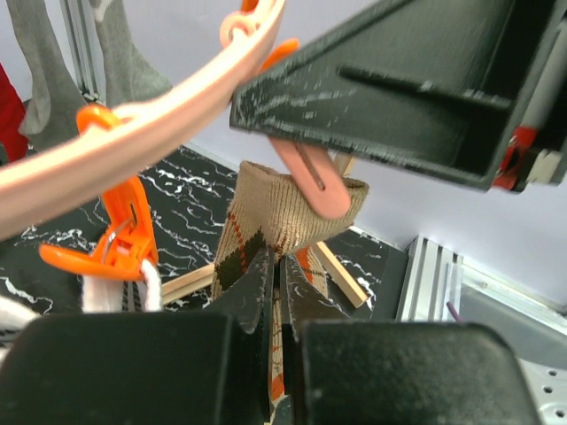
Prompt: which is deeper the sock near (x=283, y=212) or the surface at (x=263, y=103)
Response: the sock near (x=283, y=212)

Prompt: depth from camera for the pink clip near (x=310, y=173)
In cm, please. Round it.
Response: 12 cm

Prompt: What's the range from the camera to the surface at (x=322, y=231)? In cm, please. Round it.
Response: 14 cm

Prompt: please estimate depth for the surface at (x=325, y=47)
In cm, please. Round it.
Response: 10 cm

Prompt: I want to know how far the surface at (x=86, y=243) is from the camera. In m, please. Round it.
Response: 0.47 m

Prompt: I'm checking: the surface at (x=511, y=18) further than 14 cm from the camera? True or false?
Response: false

